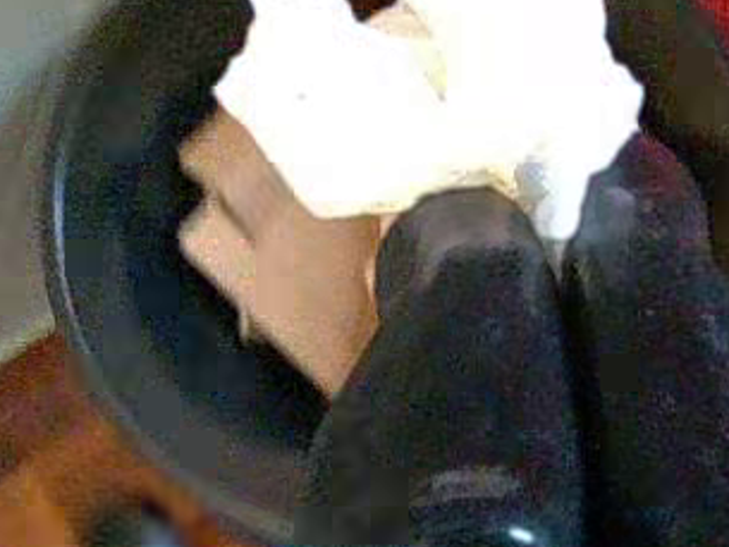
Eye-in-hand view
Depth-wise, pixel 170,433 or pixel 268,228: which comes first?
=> pixel 170,433
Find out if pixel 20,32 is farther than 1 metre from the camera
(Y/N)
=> N
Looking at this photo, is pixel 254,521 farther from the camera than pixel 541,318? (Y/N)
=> Y
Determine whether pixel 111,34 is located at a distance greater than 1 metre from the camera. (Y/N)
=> N
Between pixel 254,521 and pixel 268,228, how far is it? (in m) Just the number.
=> 0.168
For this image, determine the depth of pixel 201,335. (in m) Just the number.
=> 0.506
